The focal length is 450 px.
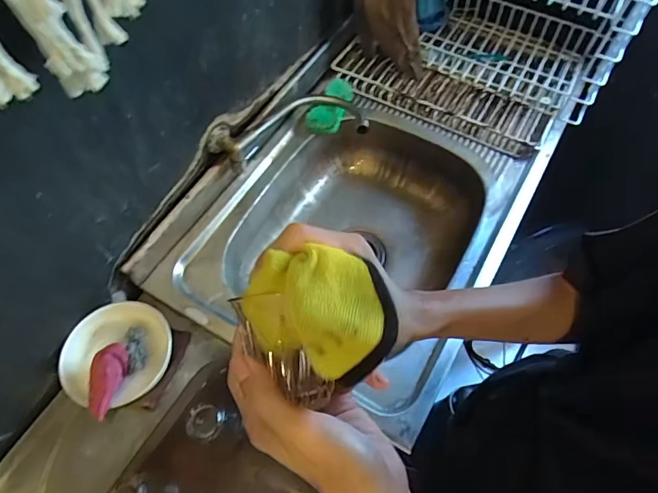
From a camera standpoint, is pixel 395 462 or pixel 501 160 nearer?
pixel 395 462

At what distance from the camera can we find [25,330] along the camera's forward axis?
0.605m

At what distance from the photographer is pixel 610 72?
0.761 metres

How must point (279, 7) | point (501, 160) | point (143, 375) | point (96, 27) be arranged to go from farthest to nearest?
point (501, 160) → point (279, 7) → point (143, 375) → point (96, 27)

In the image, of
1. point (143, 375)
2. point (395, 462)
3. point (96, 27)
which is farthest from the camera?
point (143, 375)

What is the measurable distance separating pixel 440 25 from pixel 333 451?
100.4 cm

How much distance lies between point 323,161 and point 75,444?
2.178 feet

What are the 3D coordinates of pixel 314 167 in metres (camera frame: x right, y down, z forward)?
(-0.031, -0.172, 0.981)

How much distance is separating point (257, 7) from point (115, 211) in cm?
38.5

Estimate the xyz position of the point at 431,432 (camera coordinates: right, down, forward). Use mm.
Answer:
(139, 251, 602)

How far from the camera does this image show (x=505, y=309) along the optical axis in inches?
14.30

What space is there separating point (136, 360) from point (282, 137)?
0.491 metres

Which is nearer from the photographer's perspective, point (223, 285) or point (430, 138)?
point (223, 285)

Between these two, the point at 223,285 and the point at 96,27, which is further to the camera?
the point at 223,285

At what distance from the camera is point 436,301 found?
34.9cm

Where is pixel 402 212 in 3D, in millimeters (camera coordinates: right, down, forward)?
(160, -73, 967)

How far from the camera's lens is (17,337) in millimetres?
598

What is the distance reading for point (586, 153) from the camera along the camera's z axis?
2.968ft

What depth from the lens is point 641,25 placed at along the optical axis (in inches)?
27.15

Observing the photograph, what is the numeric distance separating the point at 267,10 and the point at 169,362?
576 millimetres

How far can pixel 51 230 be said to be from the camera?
553 mm

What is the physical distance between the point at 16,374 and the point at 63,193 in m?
0.269

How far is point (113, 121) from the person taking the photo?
55.2 centimetres
